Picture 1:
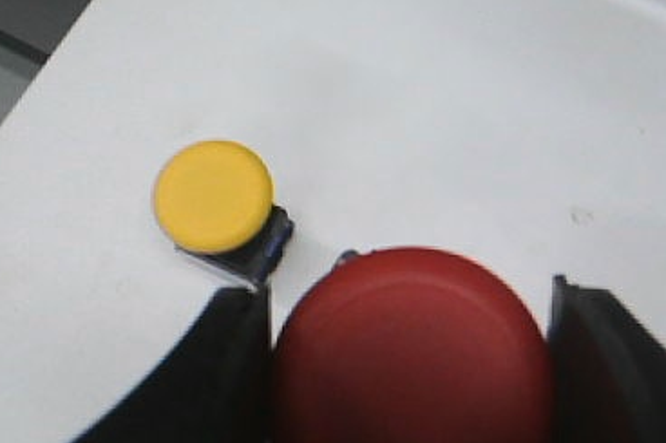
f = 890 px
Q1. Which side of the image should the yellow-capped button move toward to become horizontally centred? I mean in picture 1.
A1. right

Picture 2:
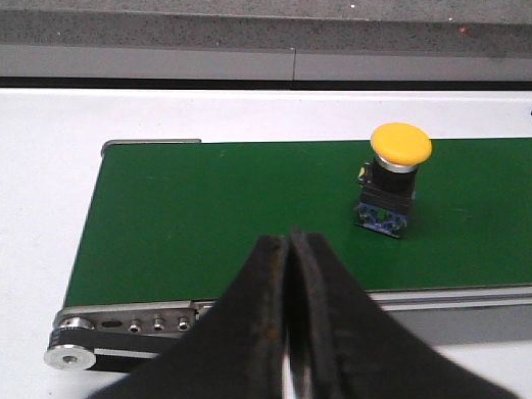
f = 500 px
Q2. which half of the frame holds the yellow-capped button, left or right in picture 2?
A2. right

